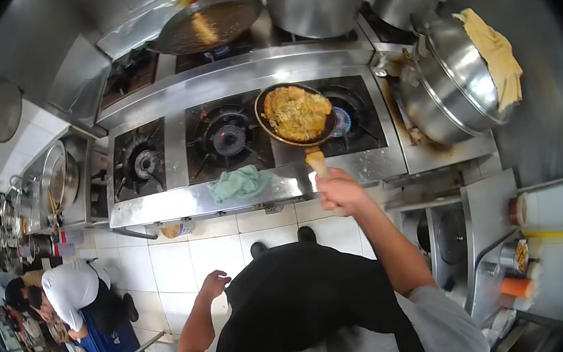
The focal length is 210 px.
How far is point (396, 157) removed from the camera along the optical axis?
25.67 inches

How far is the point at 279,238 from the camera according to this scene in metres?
1.330

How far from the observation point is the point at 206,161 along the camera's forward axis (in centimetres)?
68.4

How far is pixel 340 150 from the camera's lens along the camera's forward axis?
0.667 m

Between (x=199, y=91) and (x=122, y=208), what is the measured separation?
56.6 cm

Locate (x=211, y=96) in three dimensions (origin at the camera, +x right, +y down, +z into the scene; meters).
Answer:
(-0.272, -0.316, 0.755)

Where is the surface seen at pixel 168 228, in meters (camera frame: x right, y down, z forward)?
(-0.692, 0.317, 1.132)

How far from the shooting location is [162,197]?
70.2 centimetres

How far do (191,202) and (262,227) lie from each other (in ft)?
2.269

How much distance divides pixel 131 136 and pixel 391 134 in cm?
103.0

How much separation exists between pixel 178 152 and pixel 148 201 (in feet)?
0.767

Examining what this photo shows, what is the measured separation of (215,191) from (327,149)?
378 mm

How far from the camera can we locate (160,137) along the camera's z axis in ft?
2.353

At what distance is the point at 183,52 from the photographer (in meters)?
0.586

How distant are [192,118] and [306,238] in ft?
3.221

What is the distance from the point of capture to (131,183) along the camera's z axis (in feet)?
2.290

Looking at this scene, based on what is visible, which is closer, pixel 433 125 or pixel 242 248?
pixel 433 125

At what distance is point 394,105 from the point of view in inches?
27.65

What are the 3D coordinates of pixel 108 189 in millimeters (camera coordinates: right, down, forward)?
(-747, 51, 685)
